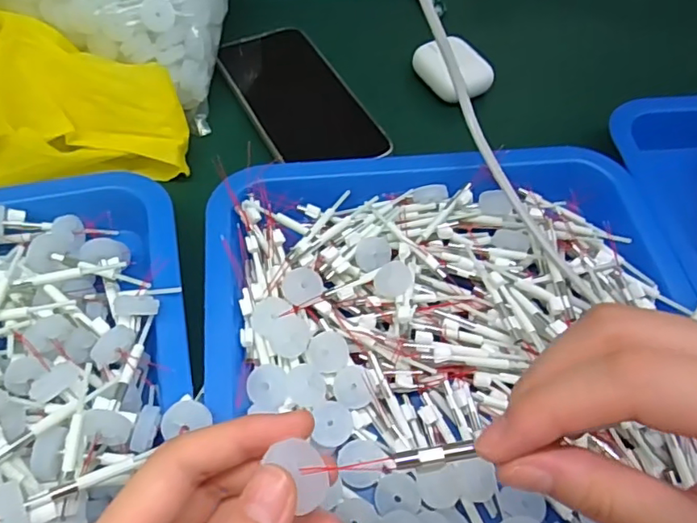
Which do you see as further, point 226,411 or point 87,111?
point 87,111

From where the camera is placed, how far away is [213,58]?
1.295 ft

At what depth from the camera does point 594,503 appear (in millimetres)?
145

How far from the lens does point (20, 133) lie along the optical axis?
342mm

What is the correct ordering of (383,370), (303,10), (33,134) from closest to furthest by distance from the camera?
(383,370) < (33,134) < (303,10)

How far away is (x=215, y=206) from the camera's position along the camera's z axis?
0.319m

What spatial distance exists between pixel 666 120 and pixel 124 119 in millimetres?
407

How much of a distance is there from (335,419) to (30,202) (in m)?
0.214

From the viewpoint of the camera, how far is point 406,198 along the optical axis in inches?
13.23

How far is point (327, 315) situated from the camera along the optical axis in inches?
11.63

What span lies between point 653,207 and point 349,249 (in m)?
0.185

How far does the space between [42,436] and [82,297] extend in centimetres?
8.5

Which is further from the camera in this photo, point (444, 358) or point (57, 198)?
point (57, 198)

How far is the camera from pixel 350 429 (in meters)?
0.268

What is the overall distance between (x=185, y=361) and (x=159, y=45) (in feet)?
0.727

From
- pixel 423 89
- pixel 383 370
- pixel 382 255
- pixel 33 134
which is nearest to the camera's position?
pixel 383 370

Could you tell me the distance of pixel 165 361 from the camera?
0.269 meters

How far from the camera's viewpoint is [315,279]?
0.977 ft

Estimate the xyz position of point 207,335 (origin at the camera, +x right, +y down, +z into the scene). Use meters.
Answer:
(-0.070, 0.037, 0.275)

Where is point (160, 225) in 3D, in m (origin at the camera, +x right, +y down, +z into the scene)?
(-0.106, -0.020, 0.311)

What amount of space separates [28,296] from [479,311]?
22.6 cm

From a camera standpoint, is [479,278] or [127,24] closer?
[479,278]

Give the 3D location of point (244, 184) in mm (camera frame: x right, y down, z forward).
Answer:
(-61, -45, 324)
